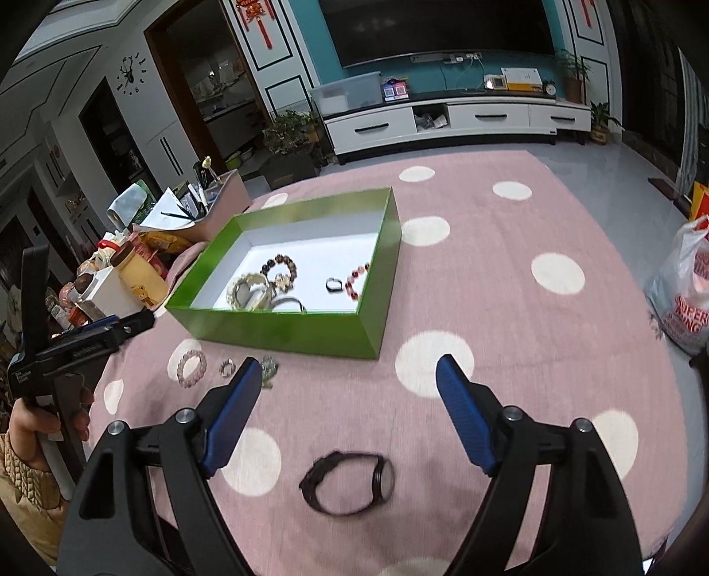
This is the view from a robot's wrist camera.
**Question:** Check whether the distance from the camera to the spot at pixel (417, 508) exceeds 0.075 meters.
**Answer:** Yes

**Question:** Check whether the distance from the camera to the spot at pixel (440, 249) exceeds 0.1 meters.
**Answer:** Yes

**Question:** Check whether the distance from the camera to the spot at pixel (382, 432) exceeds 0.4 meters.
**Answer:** No

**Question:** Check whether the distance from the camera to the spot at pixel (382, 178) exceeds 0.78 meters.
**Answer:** No

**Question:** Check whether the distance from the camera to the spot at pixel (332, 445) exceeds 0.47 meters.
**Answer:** No

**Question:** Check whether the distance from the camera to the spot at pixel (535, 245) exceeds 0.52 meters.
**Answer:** No

